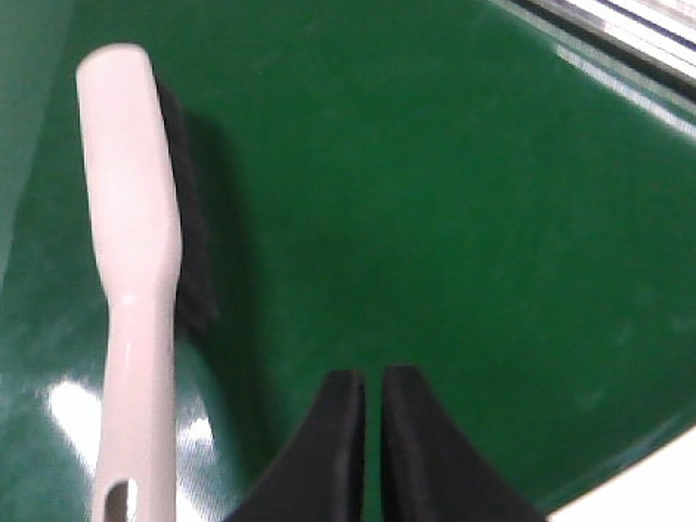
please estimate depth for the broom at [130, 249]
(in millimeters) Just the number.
287
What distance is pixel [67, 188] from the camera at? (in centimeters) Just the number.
39.2
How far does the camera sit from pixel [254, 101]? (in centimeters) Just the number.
40.3
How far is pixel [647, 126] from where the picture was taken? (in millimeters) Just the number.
351
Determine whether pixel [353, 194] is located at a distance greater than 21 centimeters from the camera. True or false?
true
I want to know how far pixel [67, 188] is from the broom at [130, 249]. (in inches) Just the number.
5.0
